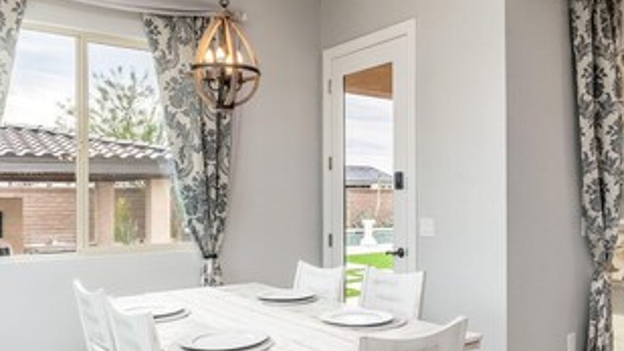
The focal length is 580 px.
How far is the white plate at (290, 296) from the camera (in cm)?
287.1
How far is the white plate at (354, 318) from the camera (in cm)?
239.5
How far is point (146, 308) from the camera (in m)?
2.622
